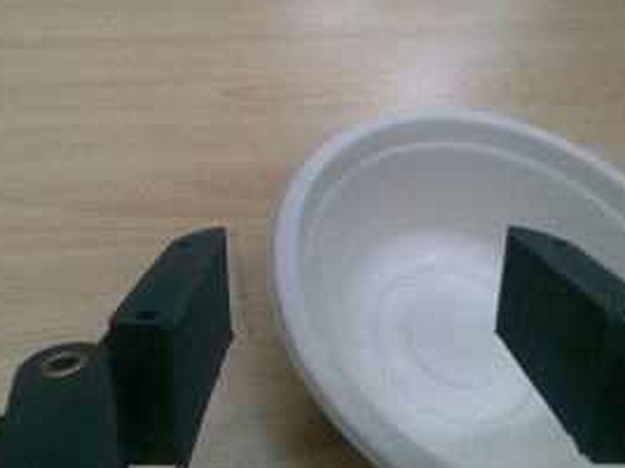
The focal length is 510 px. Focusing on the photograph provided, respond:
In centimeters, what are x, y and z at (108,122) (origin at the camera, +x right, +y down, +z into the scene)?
(-8.7, -4.8, 21.7)

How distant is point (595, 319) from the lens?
74mm

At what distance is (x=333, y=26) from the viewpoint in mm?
295

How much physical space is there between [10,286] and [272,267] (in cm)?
9.5

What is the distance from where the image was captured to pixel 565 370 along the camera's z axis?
0.267 ft

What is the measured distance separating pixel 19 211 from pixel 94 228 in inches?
1.08

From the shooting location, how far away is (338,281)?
0.170 meters

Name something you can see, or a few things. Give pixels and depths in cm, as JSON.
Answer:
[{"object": "white paper bowl", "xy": [431, 317], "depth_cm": 18.2}]

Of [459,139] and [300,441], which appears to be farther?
[459,139]

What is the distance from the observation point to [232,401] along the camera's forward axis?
155mm

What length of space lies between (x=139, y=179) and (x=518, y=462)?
166 millimetres

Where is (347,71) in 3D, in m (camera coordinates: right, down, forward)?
(0.018, -0.086, 0.269)

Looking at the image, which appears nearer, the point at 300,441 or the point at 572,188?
the point at 300,441

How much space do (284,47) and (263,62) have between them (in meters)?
0.019

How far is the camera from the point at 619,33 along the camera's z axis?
0.352 meters

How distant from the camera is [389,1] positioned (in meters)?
0.325

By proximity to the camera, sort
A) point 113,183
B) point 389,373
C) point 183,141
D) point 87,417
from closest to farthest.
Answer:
1. point 87,417
2. point 389,373
3. point 113,183
4. point 183,141

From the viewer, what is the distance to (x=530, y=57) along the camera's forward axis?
12.25 inches
